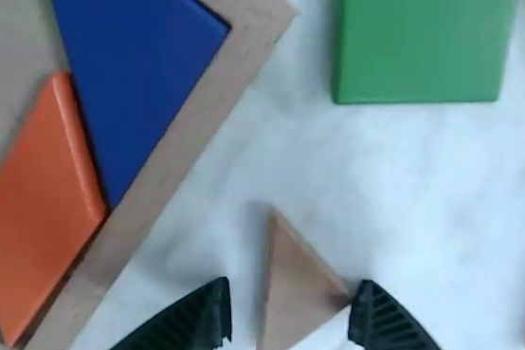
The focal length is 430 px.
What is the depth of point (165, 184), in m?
0.10
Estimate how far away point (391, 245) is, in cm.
11.3
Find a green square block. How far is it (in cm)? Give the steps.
Location: (403, 51)
Edges: (334, 52), (506, 52)
Apparent size = 506 − 334 = 172 px
True size ≈ 3.5 cm
Distance from the camera = focal length × true size / apparent size = 430 × 3.5 / 172 = 8.8 cm
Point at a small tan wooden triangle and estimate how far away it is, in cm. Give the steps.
Location: (305, 293)
Edges: (266, 289), (349, 296)
Apparent size = √((349 − 266)² + (296 − 289)²) = 83 px
True size ≈ 2.3 cm
Distance from the camera = focal length × true size / apparent size = 430 × 2.3 / 83 = 11.9 cm
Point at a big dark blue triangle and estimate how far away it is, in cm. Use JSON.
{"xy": [139, 54], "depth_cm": 8.9}
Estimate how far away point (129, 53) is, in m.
0.09
